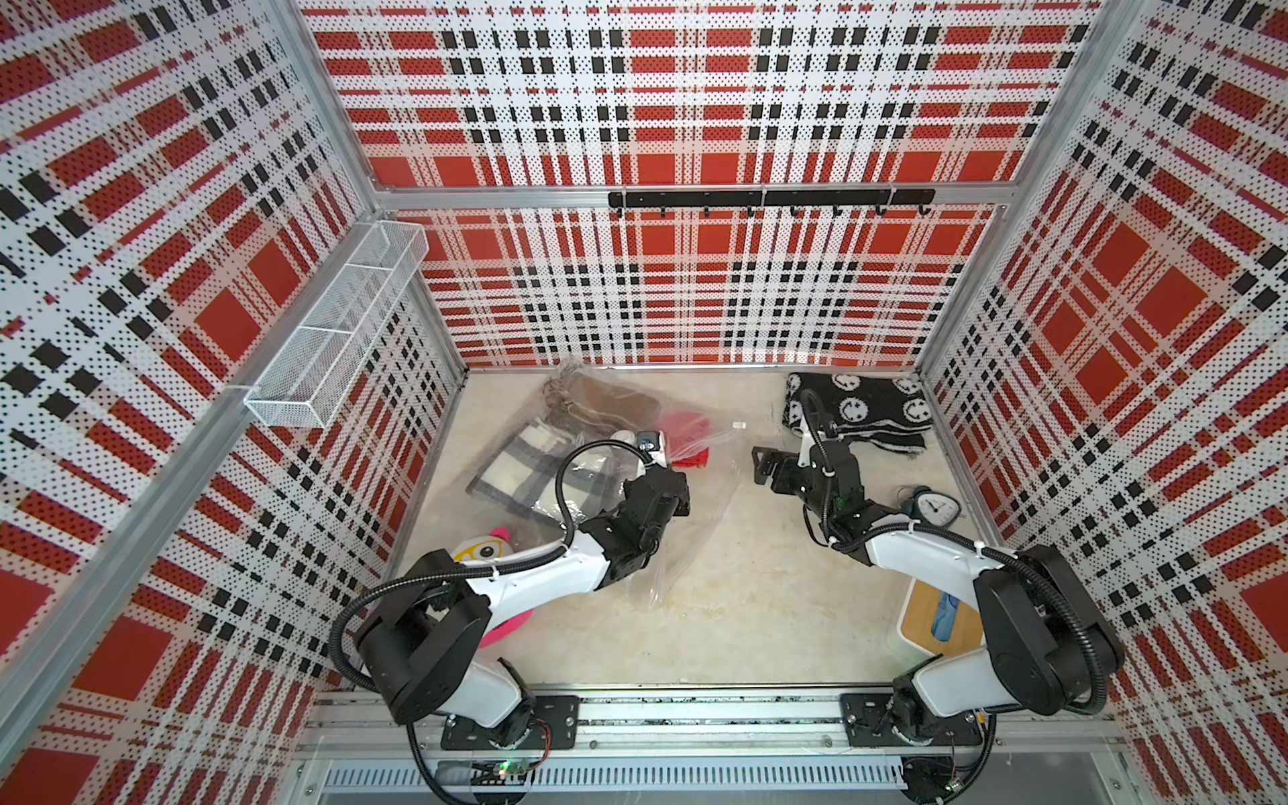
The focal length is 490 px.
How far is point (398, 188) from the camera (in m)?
0.901
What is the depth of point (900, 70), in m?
0.773
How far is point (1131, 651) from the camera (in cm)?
72.2
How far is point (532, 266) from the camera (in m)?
1.053
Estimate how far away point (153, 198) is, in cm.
54.2
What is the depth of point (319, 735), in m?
0.757
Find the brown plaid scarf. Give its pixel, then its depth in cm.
(573, 397), 109.8 cm
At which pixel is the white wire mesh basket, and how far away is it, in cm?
(300, 388), 69.3 cm
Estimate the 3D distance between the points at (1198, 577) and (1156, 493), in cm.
11.2
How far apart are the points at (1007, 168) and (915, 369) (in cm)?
49.8
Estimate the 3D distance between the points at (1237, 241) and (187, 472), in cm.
123.6
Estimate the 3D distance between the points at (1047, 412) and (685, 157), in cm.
79.1
